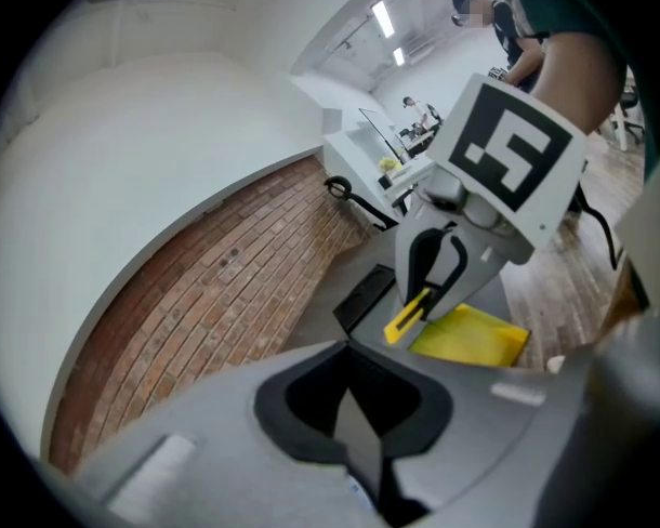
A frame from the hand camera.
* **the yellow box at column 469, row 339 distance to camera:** 227 mm
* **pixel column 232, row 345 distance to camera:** 620 mm
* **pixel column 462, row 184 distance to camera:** 79 mm
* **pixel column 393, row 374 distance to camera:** 67 mm
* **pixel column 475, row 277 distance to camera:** 107 mm
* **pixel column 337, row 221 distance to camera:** 1260 mm
